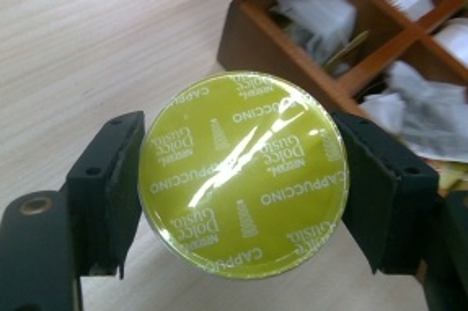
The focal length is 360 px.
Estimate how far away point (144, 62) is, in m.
0.21
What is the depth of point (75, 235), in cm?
6.6
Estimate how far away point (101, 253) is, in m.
0.07
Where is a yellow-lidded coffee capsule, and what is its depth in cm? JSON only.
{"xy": [243, 168], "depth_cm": 7.7}
